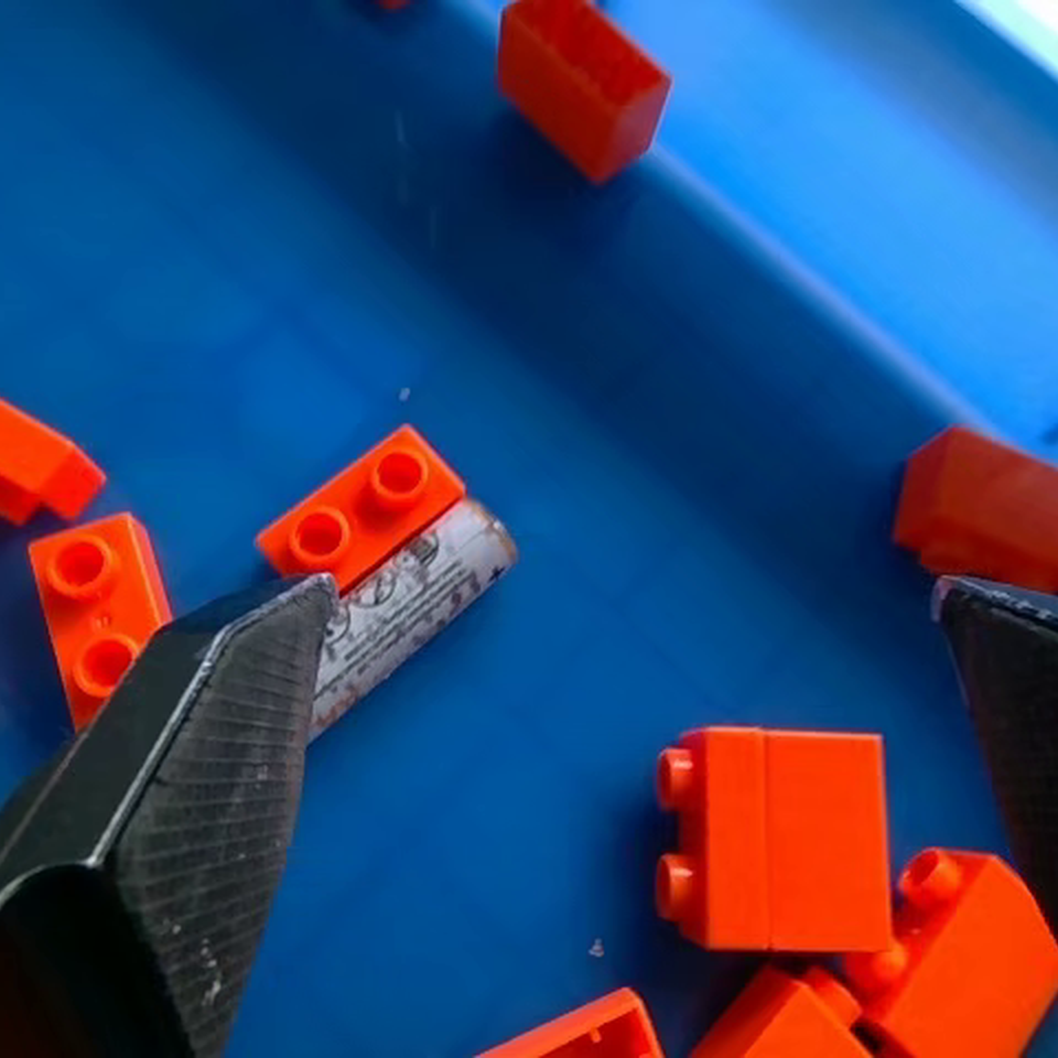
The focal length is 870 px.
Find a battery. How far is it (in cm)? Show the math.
Position in the image: (444, 571)
Opposite edges: (364, 582), (420, 647)
Size in pixels = sqrt((420 - 364)^2 + (647 - 582)^2) = 86 px
Physical size ≈ 1.4 cm
Depth = focal length * physical size / size in pixels = 870 * 1.4 / 86 = 14.2 cm
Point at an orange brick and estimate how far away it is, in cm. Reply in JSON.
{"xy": [95, 571], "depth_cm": 13.8}
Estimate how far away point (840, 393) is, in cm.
18.1
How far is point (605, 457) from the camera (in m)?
0.17
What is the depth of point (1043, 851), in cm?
8.1
